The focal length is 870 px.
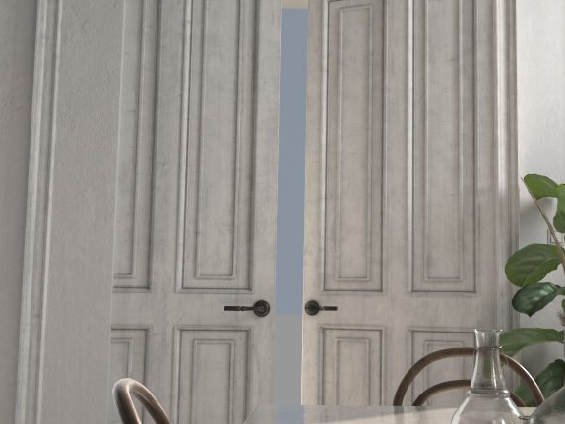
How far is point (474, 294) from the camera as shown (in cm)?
423

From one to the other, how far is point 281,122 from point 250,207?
41005 millimetres

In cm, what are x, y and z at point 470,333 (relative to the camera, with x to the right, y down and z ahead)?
(92, 60, 424)

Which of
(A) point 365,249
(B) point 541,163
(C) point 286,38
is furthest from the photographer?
(C) point 286,38

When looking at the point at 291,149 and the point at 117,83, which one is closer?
the point at 117,83

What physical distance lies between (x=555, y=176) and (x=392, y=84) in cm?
97

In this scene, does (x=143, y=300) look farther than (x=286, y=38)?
No

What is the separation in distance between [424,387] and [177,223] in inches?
57.6

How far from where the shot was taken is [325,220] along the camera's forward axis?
465 centimetres

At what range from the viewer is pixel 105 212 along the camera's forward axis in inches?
171

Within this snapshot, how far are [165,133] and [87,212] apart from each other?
0.54 m

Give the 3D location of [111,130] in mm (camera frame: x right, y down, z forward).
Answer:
(-838, -404, 4371)

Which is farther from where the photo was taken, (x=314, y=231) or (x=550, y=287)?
(x=314, y=231)

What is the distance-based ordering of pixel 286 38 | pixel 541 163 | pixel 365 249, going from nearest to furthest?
pixel 541 163, pixel 365 249, pixel 286 38

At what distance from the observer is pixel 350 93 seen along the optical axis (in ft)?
15.3

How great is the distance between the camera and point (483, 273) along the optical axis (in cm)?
422

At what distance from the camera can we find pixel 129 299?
430 centimetres

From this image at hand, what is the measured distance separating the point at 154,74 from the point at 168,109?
20 centimetres

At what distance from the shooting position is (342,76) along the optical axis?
469 cm

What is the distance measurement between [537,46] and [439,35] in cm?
51

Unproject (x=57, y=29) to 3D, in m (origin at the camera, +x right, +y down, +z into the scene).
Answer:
(-1.12, -0.91, 4.42)

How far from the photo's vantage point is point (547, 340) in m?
3.82

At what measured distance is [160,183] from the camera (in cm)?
435
